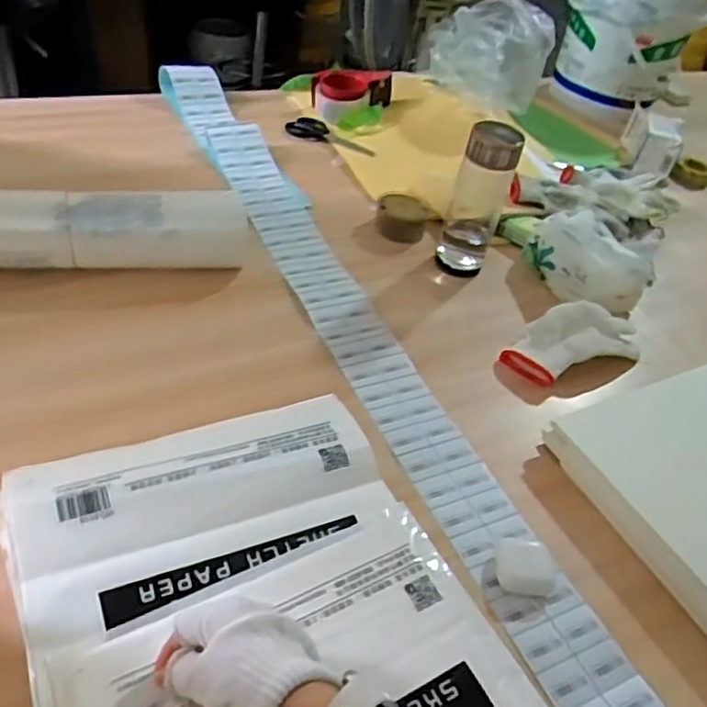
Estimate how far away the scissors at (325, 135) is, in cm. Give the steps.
Edges: (284, 129), (374, 152)
Real size across the view ≈ 14.7 cm
Size in the image = √((374 - 284)² + (152 - 129)²) = 93 px
Focal length ≈ 690 px
Distance from the camera = focal length × real size / size in the image = 690 × 14.7 / 93 = 109.1 cm
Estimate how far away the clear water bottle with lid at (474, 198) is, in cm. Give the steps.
Edges: (501, 122), (453, 274)
Real size across the view ≈ 19.9 cm
Size in the image = √((501 - 453)² + (274 - 122)²) = 159 px
Distance from the camera = focal length × real size / size in the image = 690 × 19.9 / 159 = 86.4 cm
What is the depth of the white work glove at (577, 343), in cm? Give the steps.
Edges: (498, 361), (631, 324)
Real size across the view ≈ 16.1 cm
Size in the image = √((631 - 498)² + (361 - 324)²) = 138 px
Distance from the camera = focal length × real size / size in the image = 690 × 16.1 / 138 = 80.5 cm
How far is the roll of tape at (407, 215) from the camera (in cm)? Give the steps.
Edges: (376, 219), (439, 219)
Real size across the view ≈ 9.0 cm
Size in the image = 439 - 376 = 63 px
Distance from the camera = focal length × real size / size in the image = 690 × 9.0 / 63 = 98.6 cm
